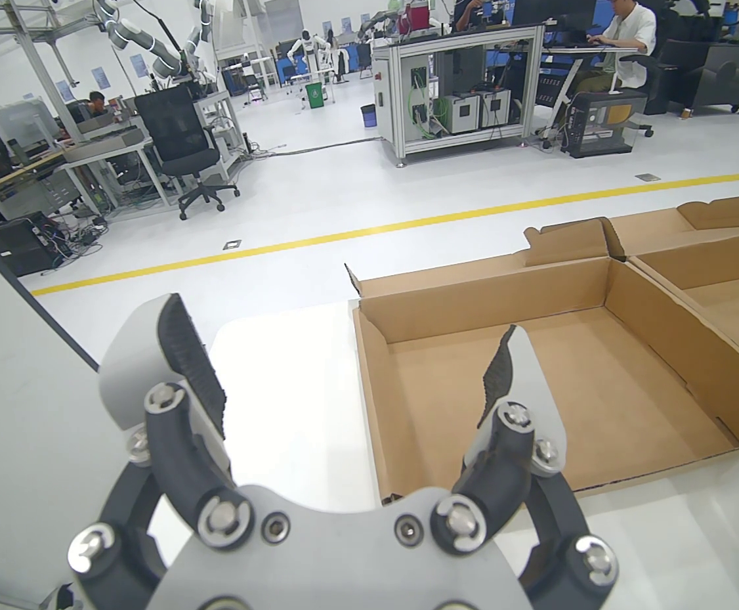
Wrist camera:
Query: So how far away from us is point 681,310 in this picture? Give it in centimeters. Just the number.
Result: 31.1
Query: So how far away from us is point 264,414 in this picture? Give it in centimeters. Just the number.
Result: 35.5
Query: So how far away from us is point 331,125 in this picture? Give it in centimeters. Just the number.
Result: 453.0
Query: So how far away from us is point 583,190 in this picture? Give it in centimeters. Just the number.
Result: 229.4
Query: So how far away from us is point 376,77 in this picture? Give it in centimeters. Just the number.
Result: 303.5
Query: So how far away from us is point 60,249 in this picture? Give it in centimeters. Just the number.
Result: 259.1
